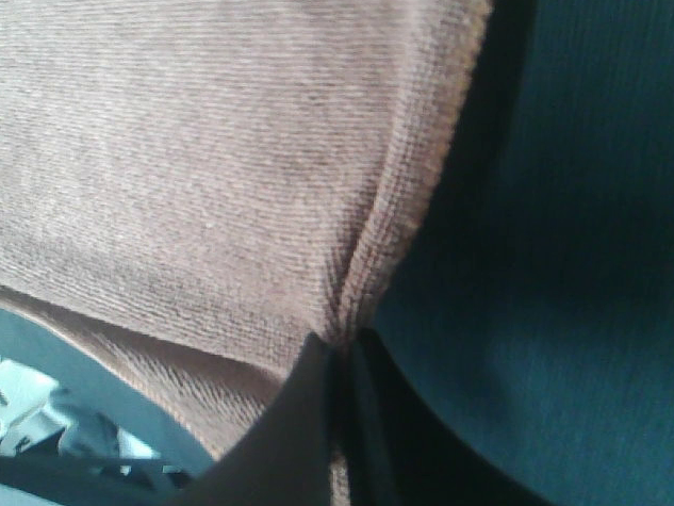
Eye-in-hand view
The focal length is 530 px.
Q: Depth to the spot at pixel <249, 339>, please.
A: 15.3cm, roughly.
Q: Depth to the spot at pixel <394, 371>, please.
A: 9.7cm, roughly.
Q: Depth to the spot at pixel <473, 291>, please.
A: 12.4cm, roughly.
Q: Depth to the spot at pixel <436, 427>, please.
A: 8.0cm, roughly.
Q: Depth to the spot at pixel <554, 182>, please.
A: 10.4cm, roughly.
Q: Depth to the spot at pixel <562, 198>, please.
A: 10.4cm, roughly.
